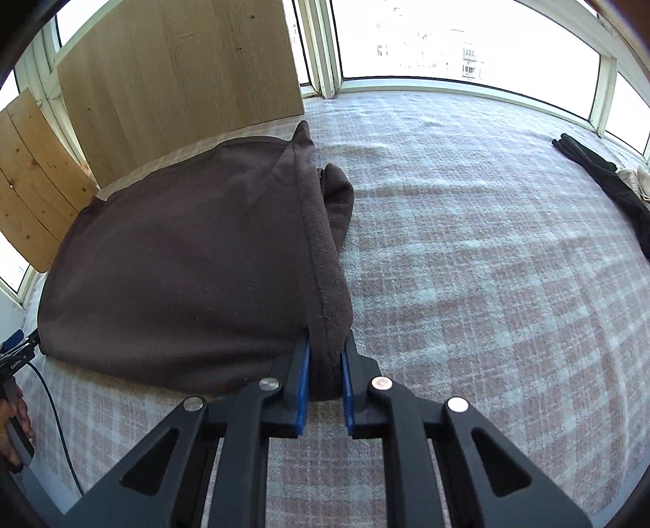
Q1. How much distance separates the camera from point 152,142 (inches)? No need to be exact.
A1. 15in

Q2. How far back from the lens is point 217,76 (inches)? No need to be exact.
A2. 12in

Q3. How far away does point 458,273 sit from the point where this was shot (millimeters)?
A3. 169mm

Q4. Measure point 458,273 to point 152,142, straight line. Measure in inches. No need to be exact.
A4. 23in

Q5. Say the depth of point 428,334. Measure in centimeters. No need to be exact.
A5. 15cm

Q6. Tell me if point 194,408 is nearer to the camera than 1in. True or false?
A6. false

